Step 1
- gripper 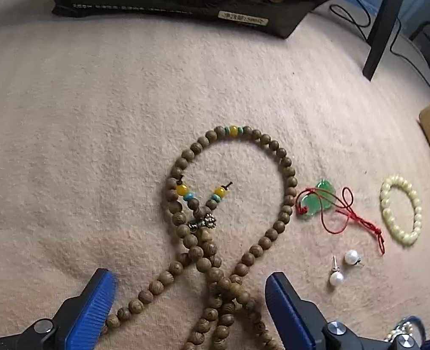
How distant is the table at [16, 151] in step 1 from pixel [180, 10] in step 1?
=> 17.4 cm
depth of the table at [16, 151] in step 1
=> Close to 11.8 cm.
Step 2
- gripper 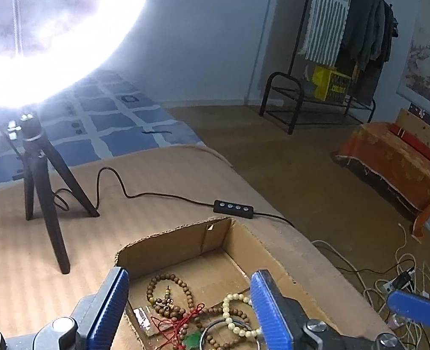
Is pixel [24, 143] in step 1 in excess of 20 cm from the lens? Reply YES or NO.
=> NO
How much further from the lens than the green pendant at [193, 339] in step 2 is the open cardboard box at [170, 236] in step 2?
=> Just about 6.0 cm.
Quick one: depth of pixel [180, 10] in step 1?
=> Maybe 19.7 cm.
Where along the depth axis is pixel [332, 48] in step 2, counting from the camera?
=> Pixel [332, 48] in step 2 sits about 175.4 cm away.
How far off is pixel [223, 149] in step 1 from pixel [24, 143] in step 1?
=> Around 11.7 cm, point to point.
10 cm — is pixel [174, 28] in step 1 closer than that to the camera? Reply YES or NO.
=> NO
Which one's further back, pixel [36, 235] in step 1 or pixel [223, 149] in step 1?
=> Pixel [223, 149] in step 1 is further.
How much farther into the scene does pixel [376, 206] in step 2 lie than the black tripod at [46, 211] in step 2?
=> Around 98.4 cm deeper.
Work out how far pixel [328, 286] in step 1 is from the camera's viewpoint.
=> 13.4 cm or so.
